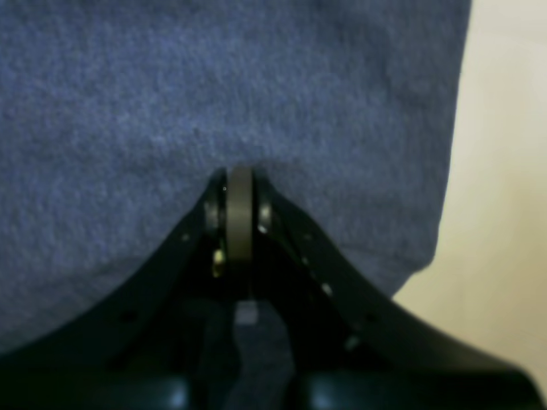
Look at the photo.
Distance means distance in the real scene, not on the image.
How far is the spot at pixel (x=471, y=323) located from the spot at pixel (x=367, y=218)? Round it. 7 centimeters
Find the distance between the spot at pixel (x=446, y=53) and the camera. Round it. 13 centimeters
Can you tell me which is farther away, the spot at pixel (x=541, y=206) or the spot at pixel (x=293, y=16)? The spot at pixel (x=541, y=206)
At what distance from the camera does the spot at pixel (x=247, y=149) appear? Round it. 12 centimeters
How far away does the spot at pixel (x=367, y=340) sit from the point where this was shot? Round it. 5 centimeters
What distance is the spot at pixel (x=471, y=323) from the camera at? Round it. 14 centimeters
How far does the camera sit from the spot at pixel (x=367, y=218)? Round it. 13 centimeters
